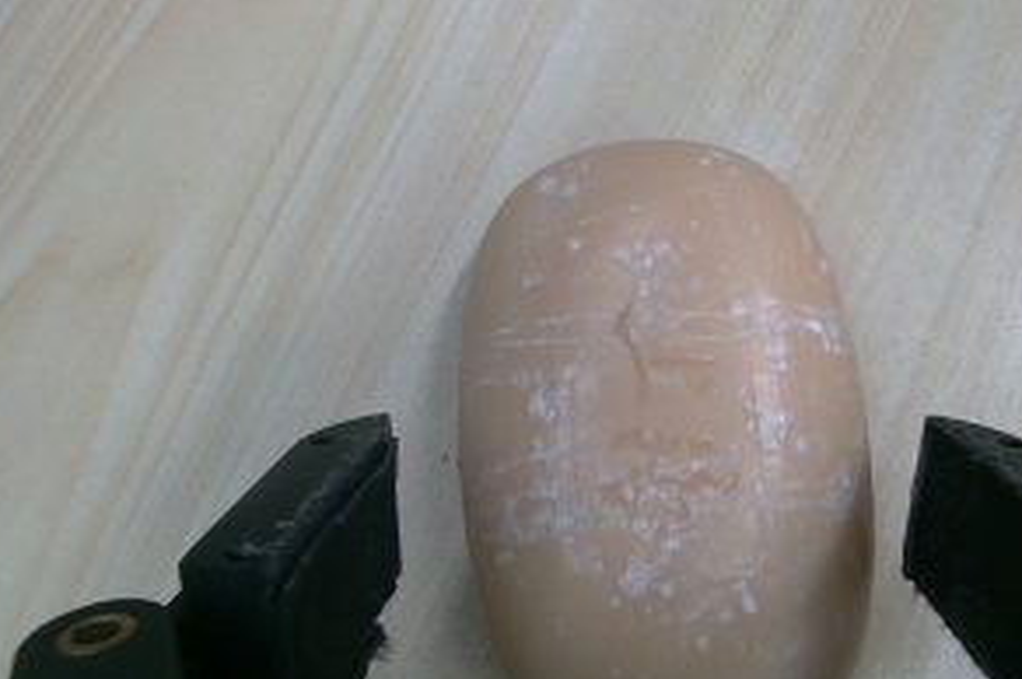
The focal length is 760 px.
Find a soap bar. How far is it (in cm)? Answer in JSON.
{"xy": [659, 453], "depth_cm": 10.0}
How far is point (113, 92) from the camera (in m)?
0.144
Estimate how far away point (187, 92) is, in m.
0.144
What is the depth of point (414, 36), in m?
0.143
